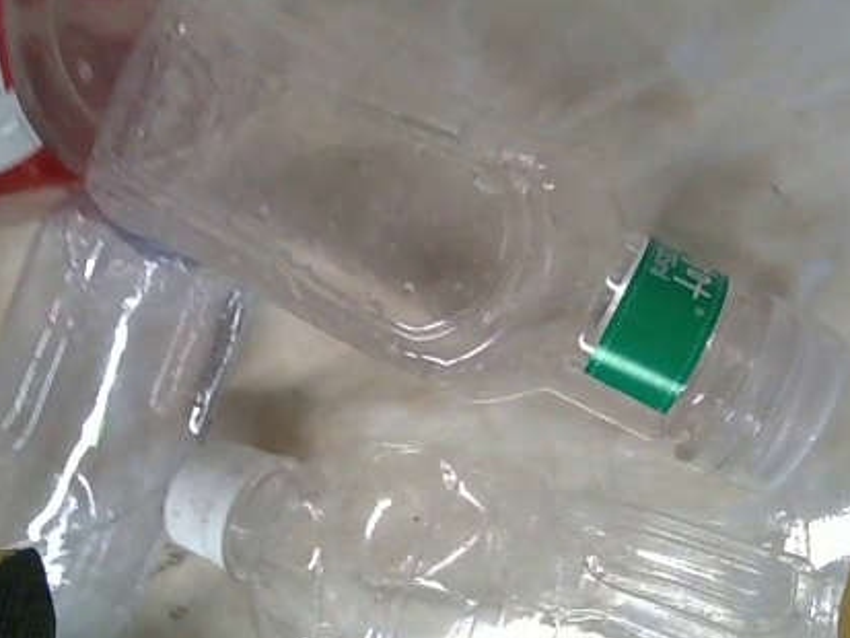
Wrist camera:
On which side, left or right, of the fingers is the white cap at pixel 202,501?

left

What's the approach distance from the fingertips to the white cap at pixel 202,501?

91 millimetres

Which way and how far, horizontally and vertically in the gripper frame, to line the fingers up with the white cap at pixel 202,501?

60 millimetres left, 65 millimetres down

